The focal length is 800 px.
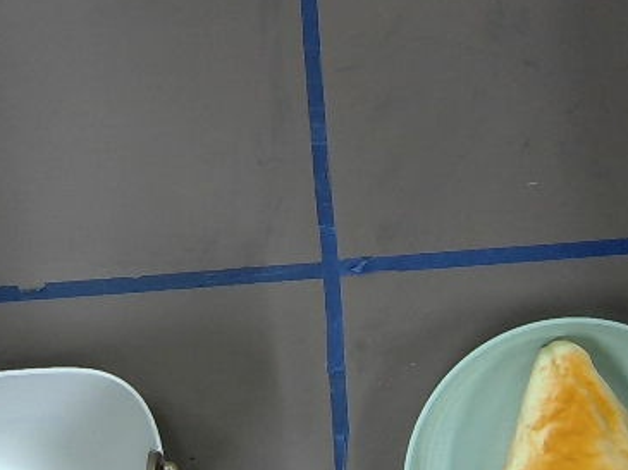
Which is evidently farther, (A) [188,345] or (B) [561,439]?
(A) [188,345]

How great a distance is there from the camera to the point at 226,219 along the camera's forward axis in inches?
18.92

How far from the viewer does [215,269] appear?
483 millimetres

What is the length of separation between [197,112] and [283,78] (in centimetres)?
5.6

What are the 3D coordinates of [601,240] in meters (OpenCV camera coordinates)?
(0.173, 0.003, 0.484)

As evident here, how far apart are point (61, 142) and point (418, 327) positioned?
244 mm

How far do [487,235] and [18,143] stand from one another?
28.9 centimetres

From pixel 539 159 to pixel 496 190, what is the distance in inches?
1.25

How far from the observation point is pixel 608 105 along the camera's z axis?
0.479 meters

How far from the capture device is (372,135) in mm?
478

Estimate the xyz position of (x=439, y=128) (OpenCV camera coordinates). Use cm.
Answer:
(7.5, -6.4, 47.8)

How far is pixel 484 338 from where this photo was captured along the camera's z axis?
48.7 centimetres

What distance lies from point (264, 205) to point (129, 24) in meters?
0.136

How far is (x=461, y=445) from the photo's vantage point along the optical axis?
19.00 inches

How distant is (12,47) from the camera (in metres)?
0.471

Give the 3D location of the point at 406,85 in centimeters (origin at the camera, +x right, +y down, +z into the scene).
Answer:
(5.6, -9.0, 47.7)

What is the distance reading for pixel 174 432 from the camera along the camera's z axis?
1.604ft

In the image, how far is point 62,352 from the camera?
0.484 m

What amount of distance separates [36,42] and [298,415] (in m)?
0.276

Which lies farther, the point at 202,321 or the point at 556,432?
the point at 202,321

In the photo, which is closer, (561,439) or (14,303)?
(561,439)
